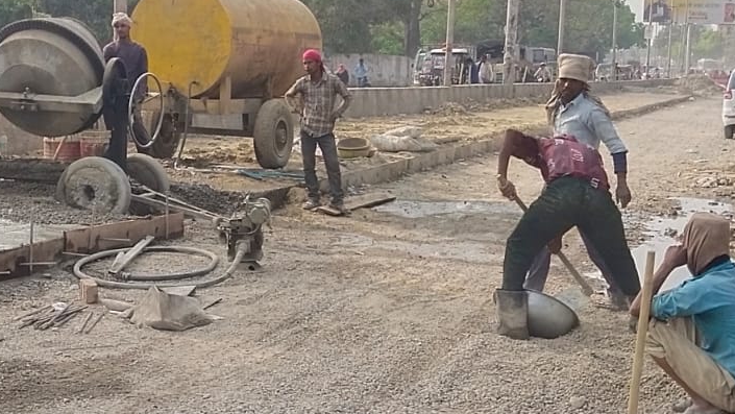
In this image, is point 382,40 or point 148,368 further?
point 382,40

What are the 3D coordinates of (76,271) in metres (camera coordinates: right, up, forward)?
(-1.95, -0.43, 8.63)

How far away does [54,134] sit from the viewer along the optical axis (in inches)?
444

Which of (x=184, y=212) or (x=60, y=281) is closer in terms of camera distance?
(x=60, y=281)

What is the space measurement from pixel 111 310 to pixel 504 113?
28.9 metres

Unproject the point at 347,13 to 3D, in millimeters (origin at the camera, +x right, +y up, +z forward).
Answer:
(-704, 6766, 45167)

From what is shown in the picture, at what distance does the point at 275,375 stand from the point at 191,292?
6.52ft

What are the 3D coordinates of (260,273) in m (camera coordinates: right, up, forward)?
(-0.77, -0.48, 9.30)

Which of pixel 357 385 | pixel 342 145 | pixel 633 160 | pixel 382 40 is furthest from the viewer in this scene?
pixel 382 40

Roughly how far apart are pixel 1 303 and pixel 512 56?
121ft

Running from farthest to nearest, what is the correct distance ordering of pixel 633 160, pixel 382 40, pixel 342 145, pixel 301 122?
1. pixel 382 40
2. pixel 633 160
3. pixel 342 145
4. pixel 301 122

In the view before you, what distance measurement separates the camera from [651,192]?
1753cm

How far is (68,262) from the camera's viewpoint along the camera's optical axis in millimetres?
9102

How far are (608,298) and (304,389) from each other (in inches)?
113

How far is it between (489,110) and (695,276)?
3169 cm

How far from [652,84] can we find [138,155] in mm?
68494

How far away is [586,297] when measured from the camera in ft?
28.3

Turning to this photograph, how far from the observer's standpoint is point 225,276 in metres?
8.78

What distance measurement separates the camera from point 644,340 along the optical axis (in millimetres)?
5241

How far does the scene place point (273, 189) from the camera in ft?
44.2

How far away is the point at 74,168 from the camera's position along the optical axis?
1058 cm

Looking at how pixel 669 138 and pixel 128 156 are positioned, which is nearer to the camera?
pixel 128 156

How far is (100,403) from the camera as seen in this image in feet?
19.0
